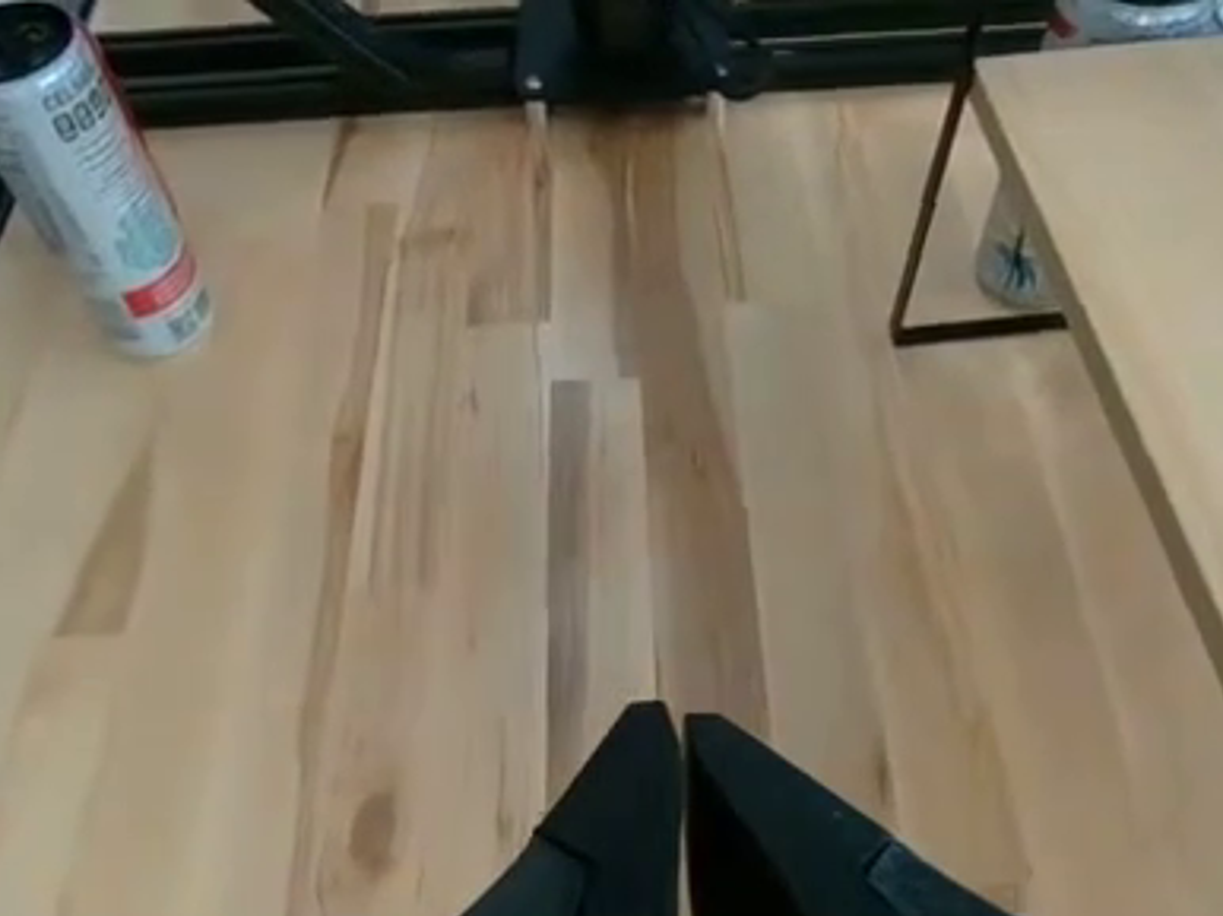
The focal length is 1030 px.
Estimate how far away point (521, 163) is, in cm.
59.5
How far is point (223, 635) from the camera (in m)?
0.44
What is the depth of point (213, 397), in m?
0.51
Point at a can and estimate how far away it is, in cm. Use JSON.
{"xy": [30, 83], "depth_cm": 39.7}
